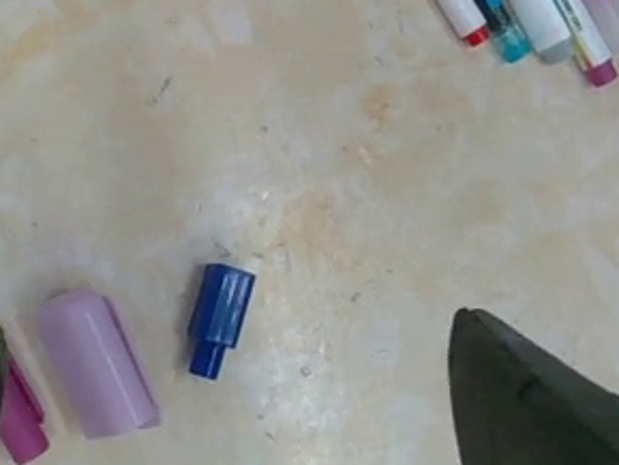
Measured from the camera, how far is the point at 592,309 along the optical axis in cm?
33.6

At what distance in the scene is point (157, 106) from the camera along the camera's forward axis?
0.278 m

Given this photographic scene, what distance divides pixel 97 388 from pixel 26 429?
2.3cm

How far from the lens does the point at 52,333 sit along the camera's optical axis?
9.71 inches

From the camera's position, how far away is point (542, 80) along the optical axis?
1.095 feet

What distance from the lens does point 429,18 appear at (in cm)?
31.7

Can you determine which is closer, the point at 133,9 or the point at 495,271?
the point at 133,9

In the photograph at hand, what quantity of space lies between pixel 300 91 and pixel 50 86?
0.260 feet

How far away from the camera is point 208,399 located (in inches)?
10.97

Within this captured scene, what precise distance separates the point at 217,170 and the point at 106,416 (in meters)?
0.082

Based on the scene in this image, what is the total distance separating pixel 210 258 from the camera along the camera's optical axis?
281 mm

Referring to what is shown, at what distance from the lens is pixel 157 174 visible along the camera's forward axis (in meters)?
0.276

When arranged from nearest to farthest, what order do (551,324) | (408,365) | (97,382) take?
(97,382)
(408,365)
(551,324)

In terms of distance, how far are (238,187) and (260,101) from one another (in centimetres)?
2.8

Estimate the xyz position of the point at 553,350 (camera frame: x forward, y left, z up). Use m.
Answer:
(0.329, -0.083, -0.041)

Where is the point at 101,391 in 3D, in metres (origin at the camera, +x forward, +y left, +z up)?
(0.246, 0.056, -0.043)

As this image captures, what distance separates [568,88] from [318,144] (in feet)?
0.331

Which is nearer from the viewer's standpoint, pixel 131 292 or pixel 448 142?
pixel 131 292

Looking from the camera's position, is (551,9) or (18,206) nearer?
(18,206)

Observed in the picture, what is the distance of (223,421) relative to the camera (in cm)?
28.0

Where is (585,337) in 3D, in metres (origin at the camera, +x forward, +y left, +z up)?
(0.334, -0.096, -0.037)

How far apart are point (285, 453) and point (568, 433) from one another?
19.6 cm

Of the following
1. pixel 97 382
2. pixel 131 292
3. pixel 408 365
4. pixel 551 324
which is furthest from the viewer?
pixel 551 324
